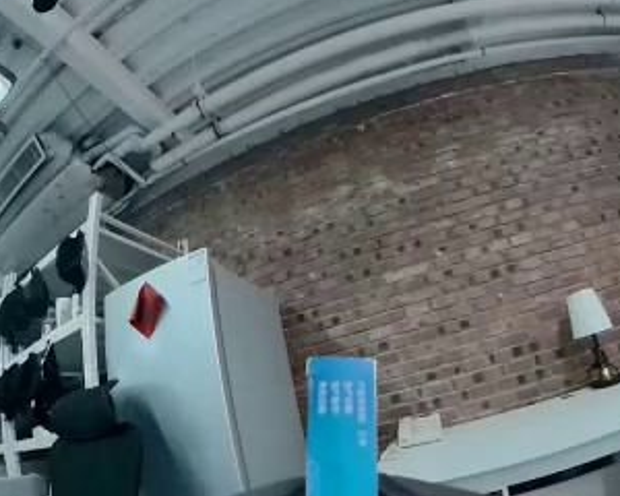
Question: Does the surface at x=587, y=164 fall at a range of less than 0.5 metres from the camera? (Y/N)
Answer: N.

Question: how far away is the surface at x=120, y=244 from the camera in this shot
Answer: About 1.38 metres.

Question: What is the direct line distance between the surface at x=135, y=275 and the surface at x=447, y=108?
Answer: About 1.87 metres.

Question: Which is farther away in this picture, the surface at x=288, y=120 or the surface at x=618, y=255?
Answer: The surface at x=288, y=120.

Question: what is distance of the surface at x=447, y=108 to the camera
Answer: About 1.59 metres.

